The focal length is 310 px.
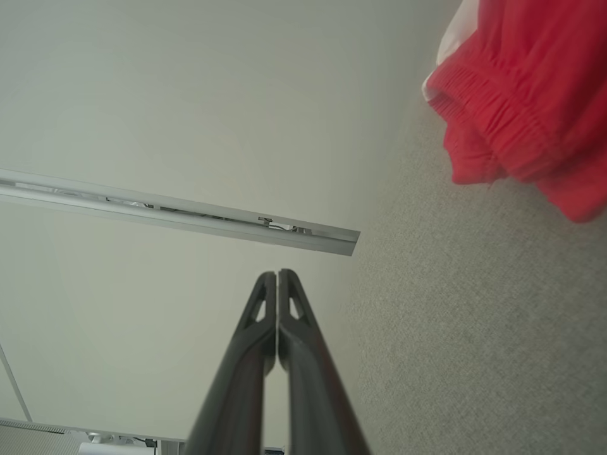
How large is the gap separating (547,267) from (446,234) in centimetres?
8.6

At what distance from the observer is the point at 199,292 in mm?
816

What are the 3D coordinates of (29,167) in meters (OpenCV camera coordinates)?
(-0.610, -0.137, 0.640)

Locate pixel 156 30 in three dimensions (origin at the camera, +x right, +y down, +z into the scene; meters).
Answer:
(-0.273, -0.365, 0.573)

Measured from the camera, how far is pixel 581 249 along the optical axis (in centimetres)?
15.2

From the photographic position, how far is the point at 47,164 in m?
0.64

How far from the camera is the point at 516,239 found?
0.18m

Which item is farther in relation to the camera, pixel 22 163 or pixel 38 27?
pixel 22 163

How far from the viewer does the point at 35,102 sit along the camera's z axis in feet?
1.91

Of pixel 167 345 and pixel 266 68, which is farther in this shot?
pixel 167 345

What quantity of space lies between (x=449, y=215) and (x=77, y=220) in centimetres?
78.9

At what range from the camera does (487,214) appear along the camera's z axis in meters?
0.21

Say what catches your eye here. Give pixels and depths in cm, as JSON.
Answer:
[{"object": "garment", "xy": [560, 95], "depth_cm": 12.1}]

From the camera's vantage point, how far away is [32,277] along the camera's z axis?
749 millimetres

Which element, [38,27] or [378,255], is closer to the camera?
[378,255]

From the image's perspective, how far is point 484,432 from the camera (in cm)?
17.6

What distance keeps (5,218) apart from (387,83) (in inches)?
36.05

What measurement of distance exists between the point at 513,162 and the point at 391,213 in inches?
8.73
